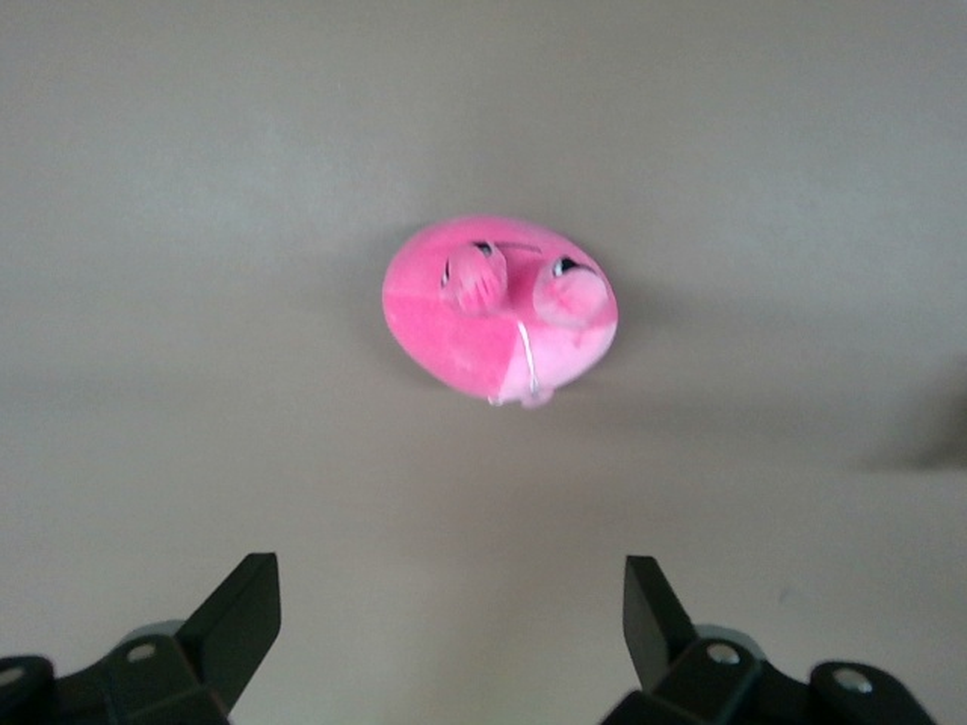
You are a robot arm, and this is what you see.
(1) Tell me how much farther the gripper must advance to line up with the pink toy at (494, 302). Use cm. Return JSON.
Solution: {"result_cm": 23.3}
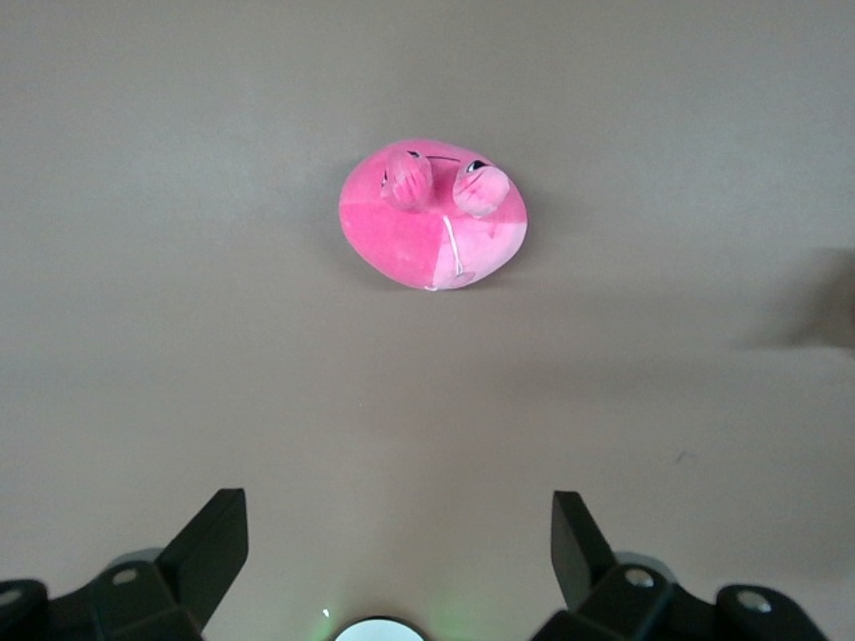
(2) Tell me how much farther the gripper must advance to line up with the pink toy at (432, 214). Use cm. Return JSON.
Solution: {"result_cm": 31.4}
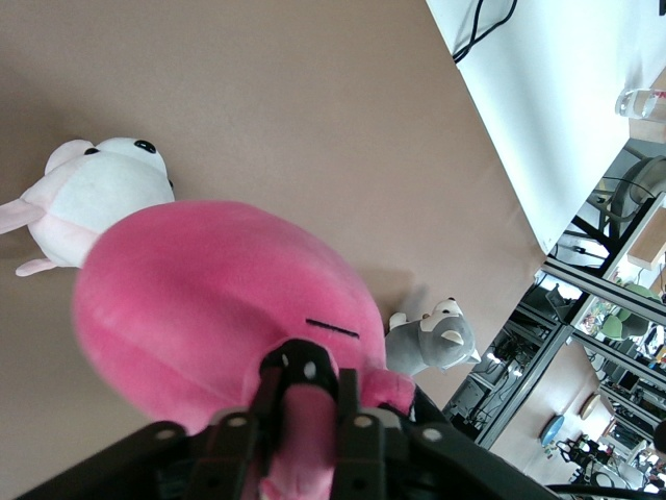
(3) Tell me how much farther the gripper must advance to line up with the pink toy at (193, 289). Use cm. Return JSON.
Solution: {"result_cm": 1.3}
